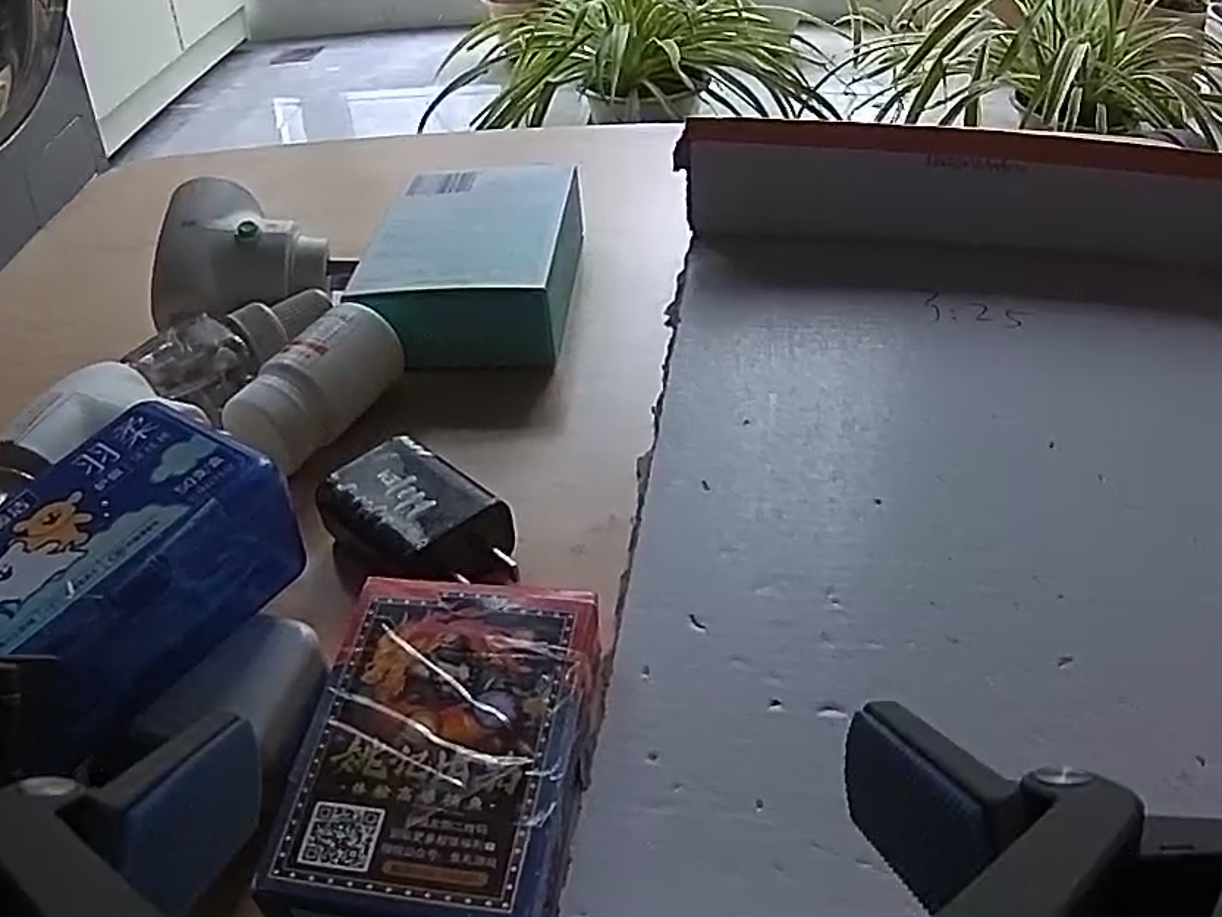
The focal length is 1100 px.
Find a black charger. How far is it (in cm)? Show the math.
Location: (414, 514)
Edge pixels: (317, 502), (513, 514)
Apparent size = √((513 − 317)² + (514 − 502)²) = 196 px
Real size ≈ 5.5 cm
Depth = focal length × real size / apparent size = 1100 × 5.5 / 196 = 30.9 cm
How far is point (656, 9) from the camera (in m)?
1.18
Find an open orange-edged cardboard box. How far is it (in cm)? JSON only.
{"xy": [1030, 492], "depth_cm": 29.4}
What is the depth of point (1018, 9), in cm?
106.4
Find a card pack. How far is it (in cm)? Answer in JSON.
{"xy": [443, 771], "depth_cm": 22.4}
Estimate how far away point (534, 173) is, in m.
0.42
